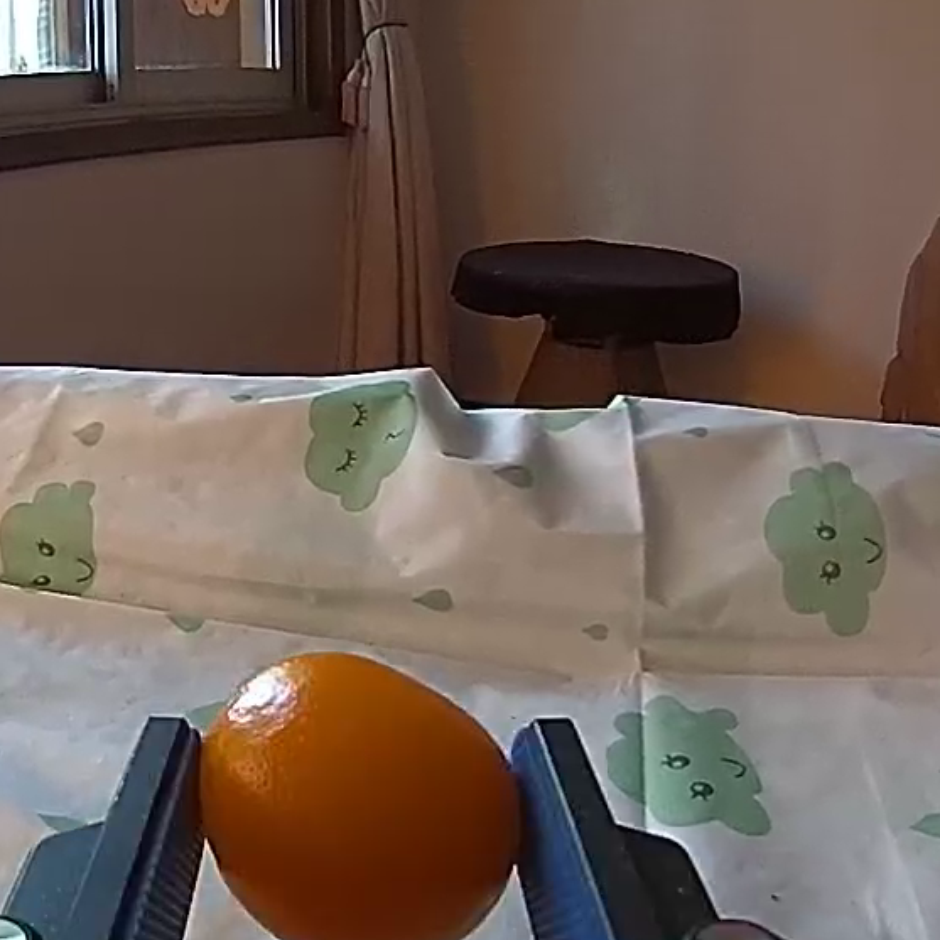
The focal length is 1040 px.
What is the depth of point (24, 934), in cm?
7.7
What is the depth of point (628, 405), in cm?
39.7
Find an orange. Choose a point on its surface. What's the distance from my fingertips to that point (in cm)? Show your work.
Where the fingertips would meet: at (357, 763), depth ≈ 12.9 cm
Orange: at (360, 804), depth ≈ 10.4 cm
Forward = object depth - fingertip depth = 10.4 - 12.9 = -2.5 cm
Right of the fingertips ≈ 0.0 cm
Down from the fingertips ≈ -0.3 cm
Total distance = √(forward² + right² + down²) = √((-2.5)² + 0.0² + (-0.3)²) = 2.5 cm
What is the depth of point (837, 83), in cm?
203.0
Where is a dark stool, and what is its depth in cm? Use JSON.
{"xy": [605, 301], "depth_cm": 193.6}
